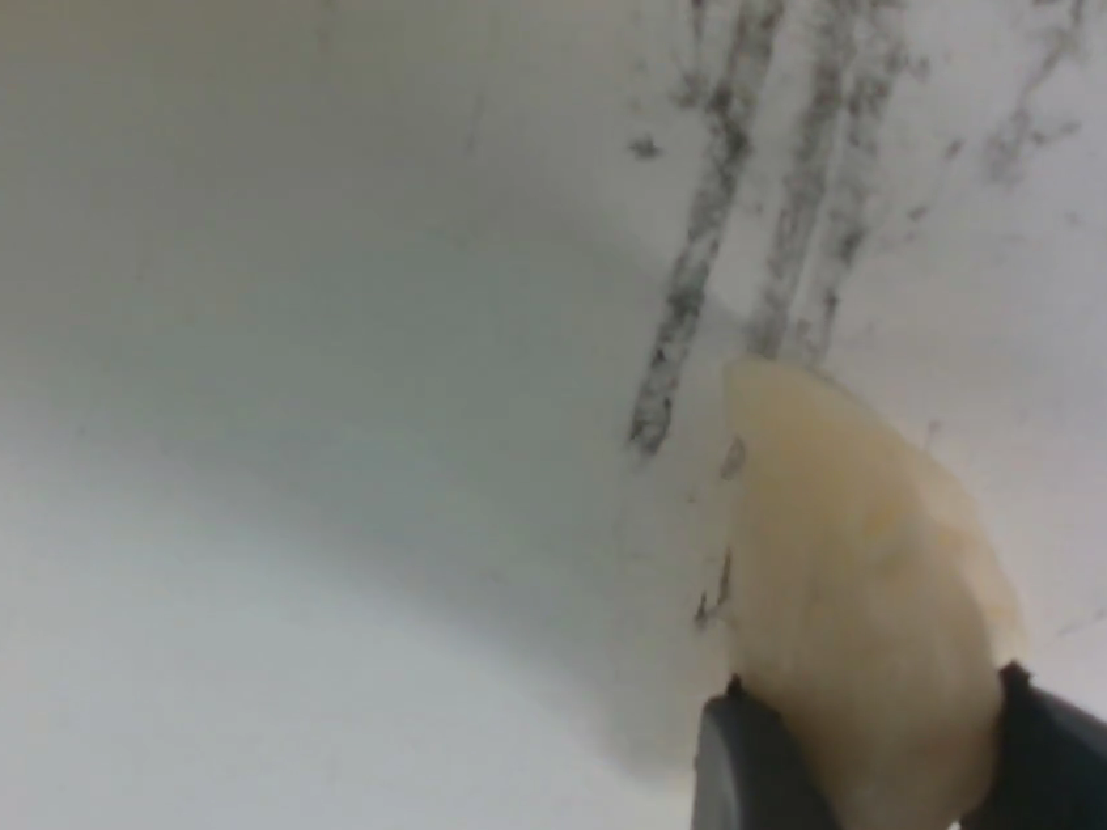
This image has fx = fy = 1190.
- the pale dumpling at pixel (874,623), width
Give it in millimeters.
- 26mm
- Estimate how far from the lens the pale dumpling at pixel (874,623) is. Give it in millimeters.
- 106mm
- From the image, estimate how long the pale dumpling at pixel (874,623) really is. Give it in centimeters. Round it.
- 4cm
